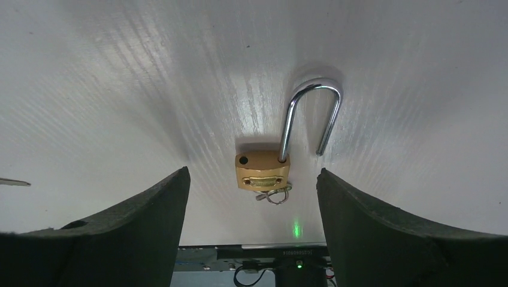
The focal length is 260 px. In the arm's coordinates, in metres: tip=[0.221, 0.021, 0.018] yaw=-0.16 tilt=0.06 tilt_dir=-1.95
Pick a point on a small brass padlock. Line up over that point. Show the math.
Small brass padlock: pixel (262, 165)
Spot straight below the gripper: (253, 172)
Error right in the image ≈ 0.005 m
Error up in the image ≈ 0.005 m
Image right, in the arm's axes = (cos(yaw), sin(yaw)) = (cos(-0.16), sin(-0.16)) = (0.987, -0.159)
Image up, in the arm's axes = (-sin(yaw), cos(yaw)) = (0.159, 0.987)
Move = error right * image right + error up * image up = 0.005 * (0.987, -0.159) + 0.005 * (0.159, 0.987) = (0.006, 0.004) m
Goal = tip + move = (0.221, 0.021) + (0.006, 0.004) = (0.227, 0.025) m
Distance to move = sqrt(0.006^2 + 0.004^2) = 0.007 m
Lined up before moving (within 0.02 m)? 0.007 < 0.02, so yes
